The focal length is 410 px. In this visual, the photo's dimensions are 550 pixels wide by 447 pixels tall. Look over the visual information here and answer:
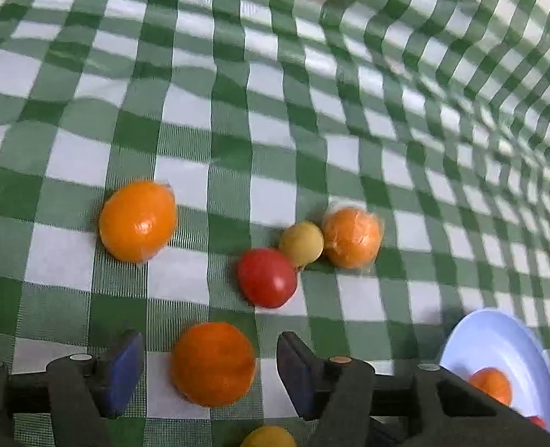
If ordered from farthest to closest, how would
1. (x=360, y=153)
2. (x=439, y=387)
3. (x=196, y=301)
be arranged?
(x=360, y=153) > (x=196, y=301) > (x=439, y=387)

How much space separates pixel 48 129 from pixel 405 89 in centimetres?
37.2

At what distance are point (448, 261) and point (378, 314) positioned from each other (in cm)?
10.2

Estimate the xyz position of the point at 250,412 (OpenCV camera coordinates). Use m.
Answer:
(-0.010, 0.094, 0.188)

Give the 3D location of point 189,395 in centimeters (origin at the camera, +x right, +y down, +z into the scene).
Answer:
(-3.6, 7.5, 16.4)

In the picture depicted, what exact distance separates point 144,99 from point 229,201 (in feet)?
0.288

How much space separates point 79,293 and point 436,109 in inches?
16.70

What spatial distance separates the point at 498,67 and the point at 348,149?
14.54 inches

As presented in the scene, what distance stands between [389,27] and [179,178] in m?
0.361

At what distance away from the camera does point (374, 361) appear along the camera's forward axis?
241 millimetres

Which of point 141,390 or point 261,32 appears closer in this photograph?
point 141,390

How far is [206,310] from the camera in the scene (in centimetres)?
20.5

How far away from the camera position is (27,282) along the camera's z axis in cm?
16.2

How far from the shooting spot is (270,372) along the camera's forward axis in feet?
0.671

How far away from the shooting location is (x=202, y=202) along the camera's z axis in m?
0.237

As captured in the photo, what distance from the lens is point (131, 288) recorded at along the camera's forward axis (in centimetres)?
19.0

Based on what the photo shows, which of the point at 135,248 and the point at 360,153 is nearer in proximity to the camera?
the point at 135,248

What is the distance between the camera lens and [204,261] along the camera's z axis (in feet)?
0.721

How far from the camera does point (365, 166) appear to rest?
326mm

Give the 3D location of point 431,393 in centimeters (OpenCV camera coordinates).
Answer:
(3.6, 3.7, 8.0)

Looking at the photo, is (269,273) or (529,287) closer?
(269,273)

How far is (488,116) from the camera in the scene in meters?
0.539

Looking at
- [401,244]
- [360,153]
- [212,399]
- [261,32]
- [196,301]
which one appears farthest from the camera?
[261,32]
